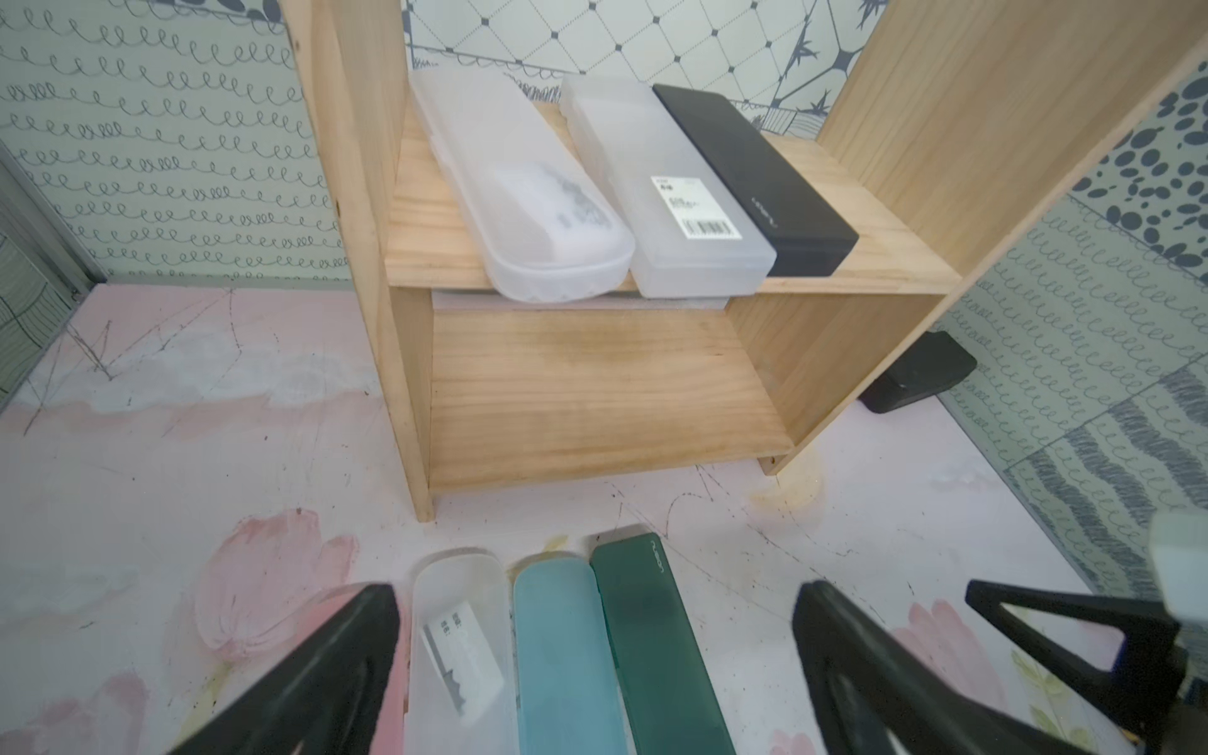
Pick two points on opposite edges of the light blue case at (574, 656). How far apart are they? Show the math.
Physical size ≈ 7.6 cm
Edge pixels: (517, 660), (611, 655)
Size in pixels = √((611 - 517)² + (660 - 655)²) = 94 px
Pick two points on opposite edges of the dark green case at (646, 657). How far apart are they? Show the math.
Physical size ≈ 7.0 cm
Edge pixels: (616, 667), (695, 641)
Size in pixels = √((695 - 616)² + (667 - 641)²) = 83 px
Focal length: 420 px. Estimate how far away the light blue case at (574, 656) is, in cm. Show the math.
Distance = focal length × physical size / size in pixels = 420 × 7.6 / 94 = 34.0 cm
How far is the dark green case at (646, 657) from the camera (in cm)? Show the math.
Distance = focal length × physical size / size in pixels = 420 × 7.0 / 83 = 35.4 cm
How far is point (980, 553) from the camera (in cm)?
50.0
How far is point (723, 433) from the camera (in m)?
0.450
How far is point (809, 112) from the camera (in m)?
0.544
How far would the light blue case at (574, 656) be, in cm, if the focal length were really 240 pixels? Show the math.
Distance = focal length × physical size / size in pixels = 240 × 7.6 / 94 = 19.4 cm
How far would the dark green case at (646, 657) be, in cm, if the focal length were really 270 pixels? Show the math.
Distance = focal length × physical size / size in pixels = 270 × 7.0 / 83 = 22.8 cm
